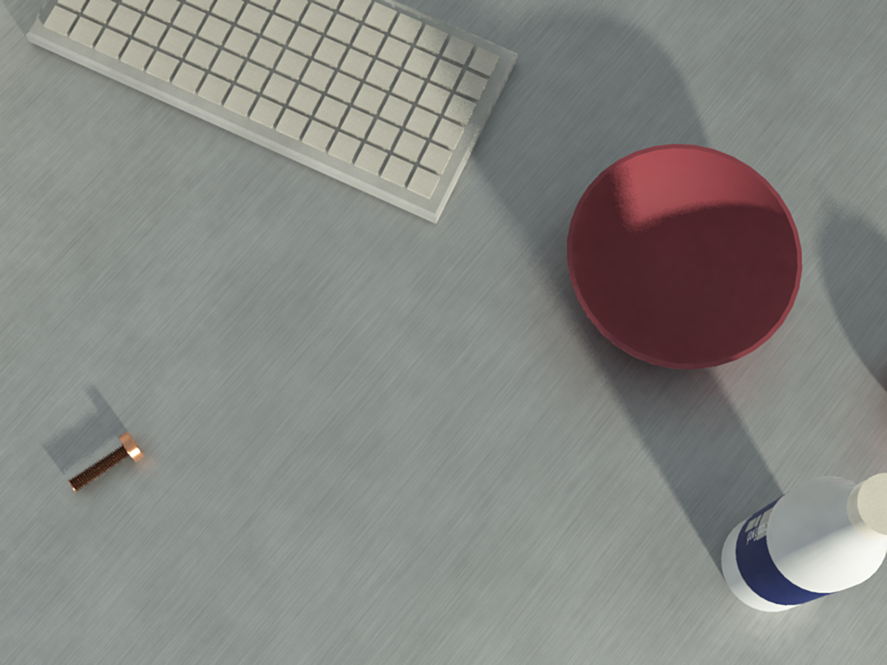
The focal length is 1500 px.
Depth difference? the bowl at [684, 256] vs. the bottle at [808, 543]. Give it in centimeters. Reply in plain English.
The bowl at [684, 256] sits 20.5 cm further back.

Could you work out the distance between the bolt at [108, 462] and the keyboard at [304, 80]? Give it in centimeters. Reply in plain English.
I'd say 28.0 cm.

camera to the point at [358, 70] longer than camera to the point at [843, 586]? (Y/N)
Y

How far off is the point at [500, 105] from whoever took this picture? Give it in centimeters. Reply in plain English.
Around 101.1 cm.

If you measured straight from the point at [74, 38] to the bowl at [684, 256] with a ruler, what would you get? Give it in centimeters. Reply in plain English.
approx 42.7 cm

